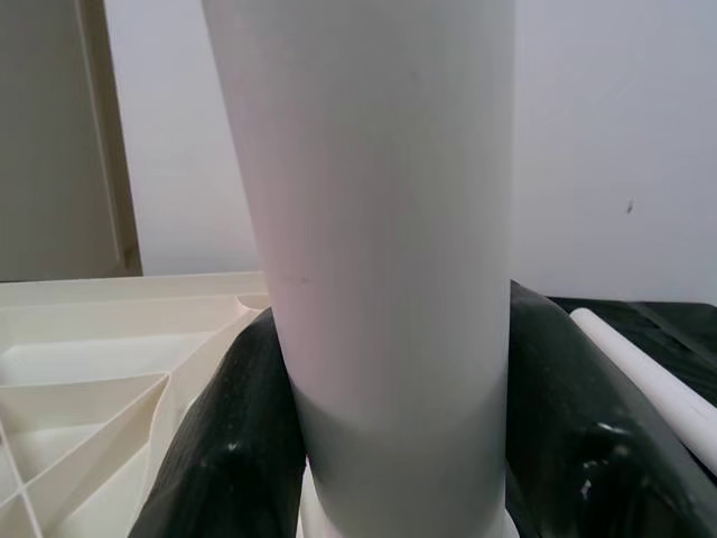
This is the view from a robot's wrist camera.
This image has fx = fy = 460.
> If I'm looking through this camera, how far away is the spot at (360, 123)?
~51 millimetres
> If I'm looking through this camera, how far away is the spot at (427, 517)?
~70 millimetres
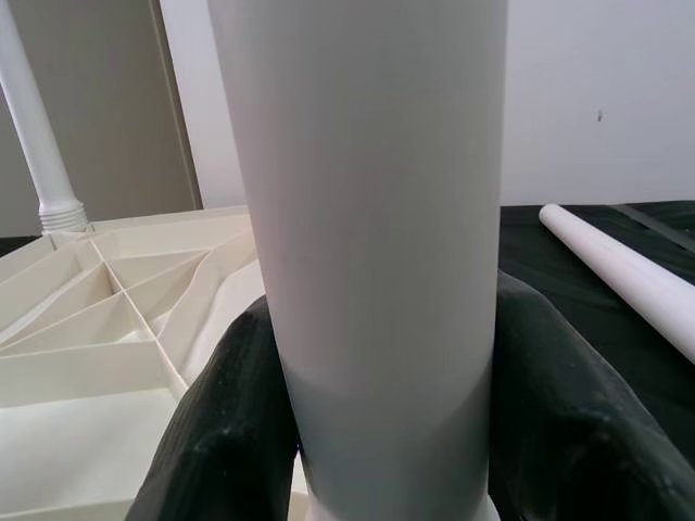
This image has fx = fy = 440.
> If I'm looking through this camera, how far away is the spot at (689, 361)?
~244 millimetres
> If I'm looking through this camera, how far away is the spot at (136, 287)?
~351 millimetres
